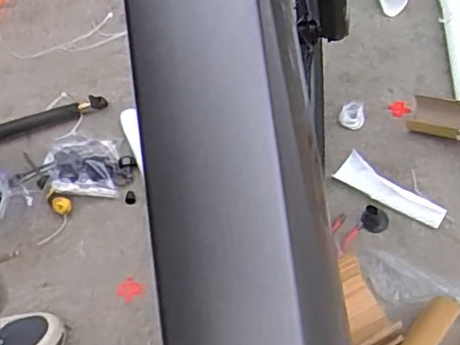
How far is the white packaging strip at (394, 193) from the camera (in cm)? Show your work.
Edges: (343, 162), (444, 219)
True size ≈ 20.3 cm
Size in pixels = √((444 - 343)² + (219 - 162)²) = 116 px
Focal length ≈ 570 px
Distance from the camera = focal length × true size / size in pixels = 570 × 20.3 / 116 = 99.8 cm
